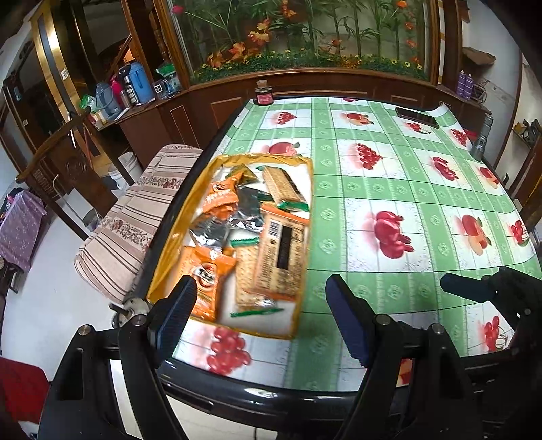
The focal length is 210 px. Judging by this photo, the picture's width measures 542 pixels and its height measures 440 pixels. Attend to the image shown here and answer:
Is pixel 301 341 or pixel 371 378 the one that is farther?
pixel 301 341

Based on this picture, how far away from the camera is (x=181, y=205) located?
0.367 m

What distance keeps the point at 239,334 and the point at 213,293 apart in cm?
6.0

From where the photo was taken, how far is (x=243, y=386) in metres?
0.181

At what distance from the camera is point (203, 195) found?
0.352 metres

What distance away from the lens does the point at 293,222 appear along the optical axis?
270 millimetres

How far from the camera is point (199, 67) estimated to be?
111.5 centimetres

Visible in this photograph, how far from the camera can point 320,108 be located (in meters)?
0.563

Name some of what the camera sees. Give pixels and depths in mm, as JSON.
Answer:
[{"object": "tablecloth", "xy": [389, 189], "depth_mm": 322}, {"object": "striped pink-beige cushion", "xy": [135, 216], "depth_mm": 664}, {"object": "cracker pack", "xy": [283, 250], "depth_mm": 244}, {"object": "yellow tray", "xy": [306, 189], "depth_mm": 349}]

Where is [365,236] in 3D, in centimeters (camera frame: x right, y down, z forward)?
(15.3, 2.1, 27.8)

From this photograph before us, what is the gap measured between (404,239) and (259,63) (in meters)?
1.340

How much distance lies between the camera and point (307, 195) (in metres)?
0.340

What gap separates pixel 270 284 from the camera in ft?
0.711

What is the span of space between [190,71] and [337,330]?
160.9cm

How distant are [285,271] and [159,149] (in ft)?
5.141

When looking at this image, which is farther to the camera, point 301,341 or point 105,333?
point 301,341

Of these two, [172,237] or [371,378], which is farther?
[172,237]

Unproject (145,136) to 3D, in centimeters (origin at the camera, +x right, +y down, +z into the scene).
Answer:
(-87.1, -65.0, 131.4)
